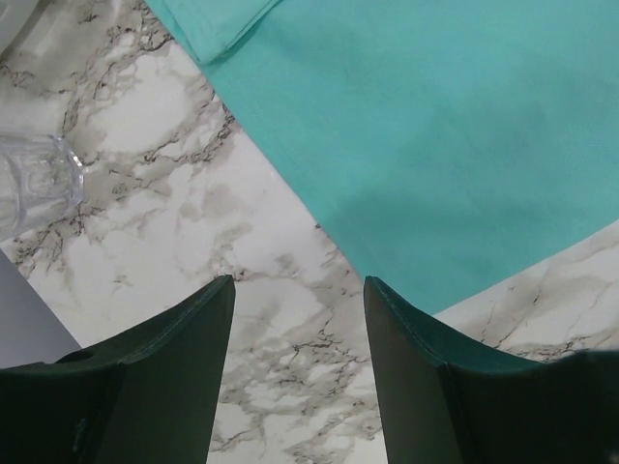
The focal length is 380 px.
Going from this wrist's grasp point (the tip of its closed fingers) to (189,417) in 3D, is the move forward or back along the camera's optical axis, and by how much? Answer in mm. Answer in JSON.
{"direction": "back", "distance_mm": 52}

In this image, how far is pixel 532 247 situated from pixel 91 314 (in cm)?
33.2

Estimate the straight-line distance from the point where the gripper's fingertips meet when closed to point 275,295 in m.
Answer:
0.117

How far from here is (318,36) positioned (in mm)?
208

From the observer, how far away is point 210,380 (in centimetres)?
11.7

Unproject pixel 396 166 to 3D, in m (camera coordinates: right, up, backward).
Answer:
(0.048, 0.040, -0.217)

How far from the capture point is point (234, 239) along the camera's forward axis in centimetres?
25.9

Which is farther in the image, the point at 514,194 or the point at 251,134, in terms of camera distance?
the point at 251,134

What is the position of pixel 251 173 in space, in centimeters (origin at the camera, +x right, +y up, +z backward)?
(-3.8, 4.0, -24.2)

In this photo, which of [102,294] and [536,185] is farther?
[102,294]

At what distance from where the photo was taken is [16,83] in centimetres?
27.1

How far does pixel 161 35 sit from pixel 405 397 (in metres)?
0.248

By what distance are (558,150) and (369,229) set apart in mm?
107

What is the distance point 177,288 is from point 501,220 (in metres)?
0.225

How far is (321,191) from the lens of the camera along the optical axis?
232 mm

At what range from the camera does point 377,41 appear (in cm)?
20.1

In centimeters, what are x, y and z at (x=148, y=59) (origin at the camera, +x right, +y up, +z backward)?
(-10.4, 11.3, -23.9)

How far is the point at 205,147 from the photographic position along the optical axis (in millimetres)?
246

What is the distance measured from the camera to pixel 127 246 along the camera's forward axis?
0.938 ft

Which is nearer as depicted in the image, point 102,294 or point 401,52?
point 401,52

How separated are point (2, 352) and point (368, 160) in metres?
0.338

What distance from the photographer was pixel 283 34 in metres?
0.213

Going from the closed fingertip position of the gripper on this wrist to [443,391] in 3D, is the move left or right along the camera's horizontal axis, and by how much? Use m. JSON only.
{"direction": "right", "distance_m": 0.027}

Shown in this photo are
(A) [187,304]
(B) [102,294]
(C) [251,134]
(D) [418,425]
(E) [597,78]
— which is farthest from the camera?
(B) [102,294]

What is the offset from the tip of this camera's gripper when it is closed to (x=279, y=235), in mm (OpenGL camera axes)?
(-15, 20, -100)

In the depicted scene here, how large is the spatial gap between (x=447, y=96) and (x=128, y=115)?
0.204 meters

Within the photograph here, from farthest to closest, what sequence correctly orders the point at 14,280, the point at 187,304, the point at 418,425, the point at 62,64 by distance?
the point at 14,280
the point at 62,64
the point at 187,304
the point at 418,425
